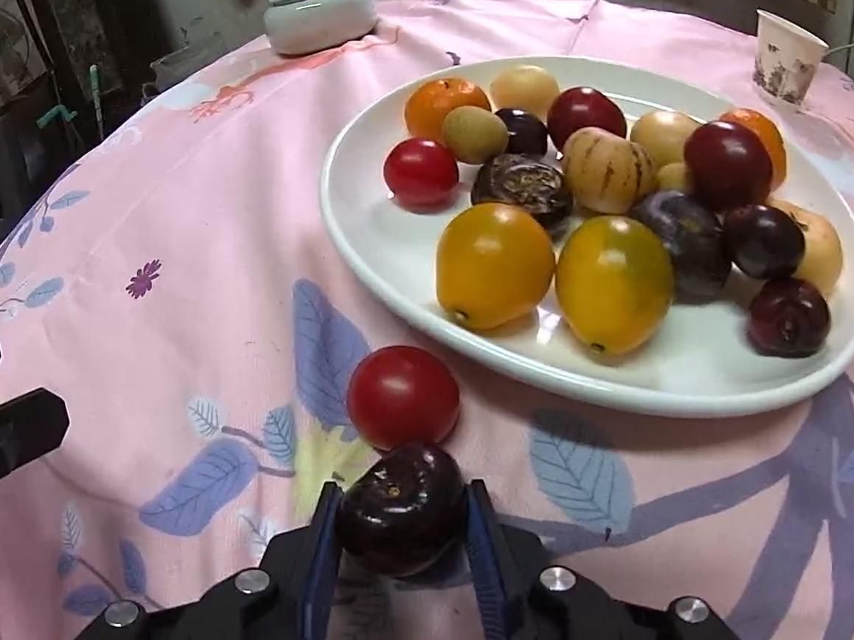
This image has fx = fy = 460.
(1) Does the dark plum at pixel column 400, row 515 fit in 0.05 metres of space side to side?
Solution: Yes.
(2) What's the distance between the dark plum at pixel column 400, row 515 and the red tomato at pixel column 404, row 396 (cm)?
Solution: 3.4 centimetres.
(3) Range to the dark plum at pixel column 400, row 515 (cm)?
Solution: 10.3 centimetres.
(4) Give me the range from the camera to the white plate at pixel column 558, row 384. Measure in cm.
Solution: 10.6 centimetres.
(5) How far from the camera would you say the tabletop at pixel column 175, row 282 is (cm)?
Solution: 20.8 centimetres.
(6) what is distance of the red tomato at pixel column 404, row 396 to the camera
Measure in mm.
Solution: 123 millimetres.
